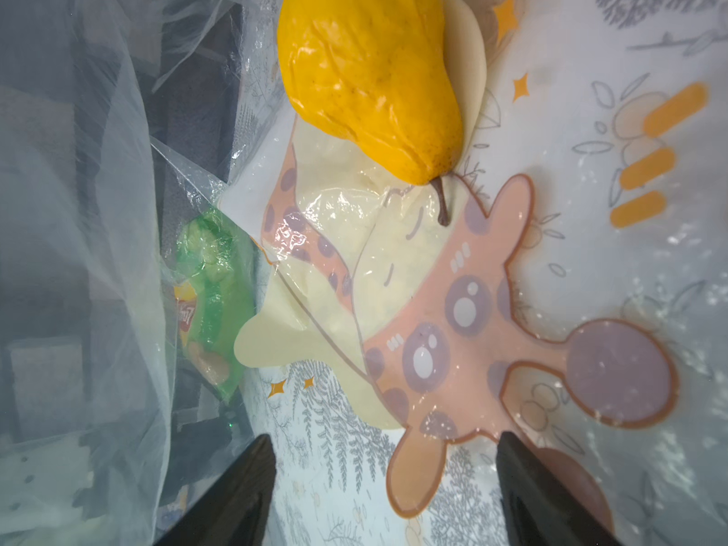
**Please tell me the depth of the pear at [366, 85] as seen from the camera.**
0.115 meters

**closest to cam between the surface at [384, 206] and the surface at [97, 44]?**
the surface at [384, 206]

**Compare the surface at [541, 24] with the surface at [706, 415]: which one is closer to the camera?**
the surface at [706, 415]

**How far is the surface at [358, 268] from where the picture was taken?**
0.190 meters

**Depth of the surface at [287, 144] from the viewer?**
0.226 meters

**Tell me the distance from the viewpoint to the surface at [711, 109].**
0.071 meters

